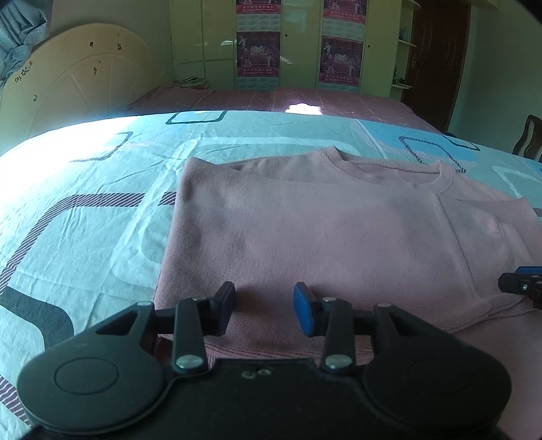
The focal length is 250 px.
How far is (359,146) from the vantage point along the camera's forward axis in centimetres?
34.1

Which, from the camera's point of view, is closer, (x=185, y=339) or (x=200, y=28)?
(x=185, y=339)

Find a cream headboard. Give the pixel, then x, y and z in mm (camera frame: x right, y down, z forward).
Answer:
(75,88), at (-922, -684, 810)

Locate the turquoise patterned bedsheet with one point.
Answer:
(85, 237)

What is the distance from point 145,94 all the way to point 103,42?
596 millimetres

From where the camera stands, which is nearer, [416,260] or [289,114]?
[416,260]

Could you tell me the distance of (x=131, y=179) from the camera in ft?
0.896

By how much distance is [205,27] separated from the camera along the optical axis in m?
1.690

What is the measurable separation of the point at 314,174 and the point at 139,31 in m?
1.934

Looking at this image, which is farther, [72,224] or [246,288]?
[72,224]

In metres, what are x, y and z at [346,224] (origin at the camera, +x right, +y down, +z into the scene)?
(0.070, -0.005, 0.210)

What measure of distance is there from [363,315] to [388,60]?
263.6 centimetres

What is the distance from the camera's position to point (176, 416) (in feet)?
0.132

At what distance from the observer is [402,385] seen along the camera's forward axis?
46 mm

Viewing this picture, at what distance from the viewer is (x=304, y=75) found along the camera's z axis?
1.996 metres

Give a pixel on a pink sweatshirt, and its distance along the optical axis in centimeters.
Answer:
[322,237], 20.0 centimeters

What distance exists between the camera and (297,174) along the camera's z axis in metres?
0.275

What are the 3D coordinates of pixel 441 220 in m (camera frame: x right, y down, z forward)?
(0.171, -0.009, 0.203)

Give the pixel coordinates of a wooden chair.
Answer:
(528,135)

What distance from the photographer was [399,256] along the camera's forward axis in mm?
176

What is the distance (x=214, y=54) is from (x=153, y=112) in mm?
1143
